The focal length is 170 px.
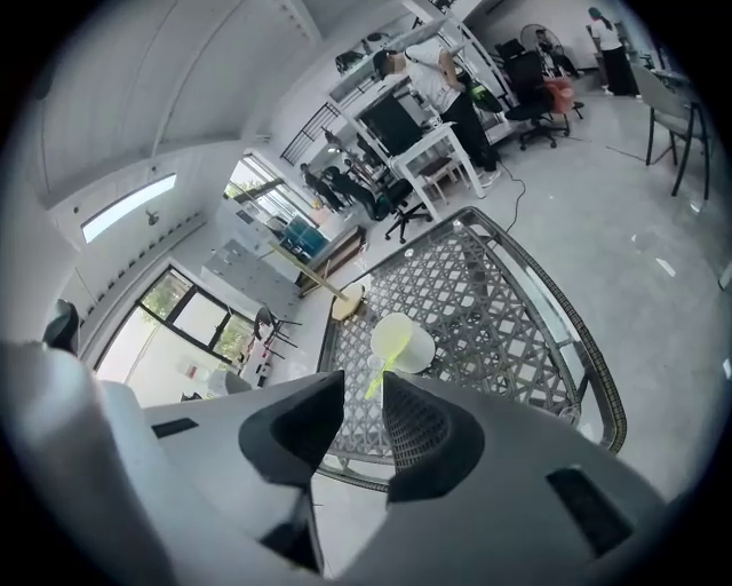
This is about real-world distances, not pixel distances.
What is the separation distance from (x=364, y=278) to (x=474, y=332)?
1.474ft

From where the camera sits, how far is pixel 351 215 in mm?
3239

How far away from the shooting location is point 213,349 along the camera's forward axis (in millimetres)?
2263

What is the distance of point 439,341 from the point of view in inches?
12.40

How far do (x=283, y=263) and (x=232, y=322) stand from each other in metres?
1.568

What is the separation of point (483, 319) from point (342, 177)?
194.3 centimetres

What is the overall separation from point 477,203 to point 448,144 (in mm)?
812

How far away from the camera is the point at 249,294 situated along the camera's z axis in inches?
103.28

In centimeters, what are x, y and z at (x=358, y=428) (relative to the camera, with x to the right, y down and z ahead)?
(-2.0, 30.5, 31.9)

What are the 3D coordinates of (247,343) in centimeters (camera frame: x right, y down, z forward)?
(-227.6, 103.4, 282.2)

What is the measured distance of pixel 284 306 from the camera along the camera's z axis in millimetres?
3053

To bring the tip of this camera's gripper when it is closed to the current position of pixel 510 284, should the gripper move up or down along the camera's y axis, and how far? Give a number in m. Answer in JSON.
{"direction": "up", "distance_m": 0.063}

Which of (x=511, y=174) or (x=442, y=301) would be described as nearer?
(x=442, y=301)

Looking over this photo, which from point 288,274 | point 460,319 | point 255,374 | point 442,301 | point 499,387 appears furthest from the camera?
point 288,274

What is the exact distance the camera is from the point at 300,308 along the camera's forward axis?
310.6cm

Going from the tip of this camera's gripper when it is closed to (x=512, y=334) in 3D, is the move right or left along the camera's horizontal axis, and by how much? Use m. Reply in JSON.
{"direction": "right", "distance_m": 0.244}

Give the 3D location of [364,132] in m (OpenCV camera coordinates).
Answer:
(-0.039, -1.906, 1.666)

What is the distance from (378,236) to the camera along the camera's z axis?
8.061ft

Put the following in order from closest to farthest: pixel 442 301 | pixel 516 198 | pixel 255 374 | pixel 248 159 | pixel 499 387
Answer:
pixel 499 387
pixel 442 301
pixel 516 198
pixel 255 374
pixel 248 159

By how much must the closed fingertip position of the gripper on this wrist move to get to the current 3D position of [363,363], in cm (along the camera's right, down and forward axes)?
(-0.4, 13.8, 32.0)

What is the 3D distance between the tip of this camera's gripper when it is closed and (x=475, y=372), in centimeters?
23.9

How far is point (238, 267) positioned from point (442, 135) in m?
3.432

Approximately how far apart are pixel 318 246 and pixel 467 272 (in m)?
4.010

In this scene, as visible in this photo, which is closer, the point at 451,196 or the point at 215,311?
the point at 451,196

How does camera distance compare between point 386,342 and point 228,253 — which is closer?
point 386,342

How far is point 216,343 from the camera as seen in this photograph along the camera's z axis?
2354 millimetres

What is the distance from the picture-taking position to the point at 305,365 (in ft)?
6.259
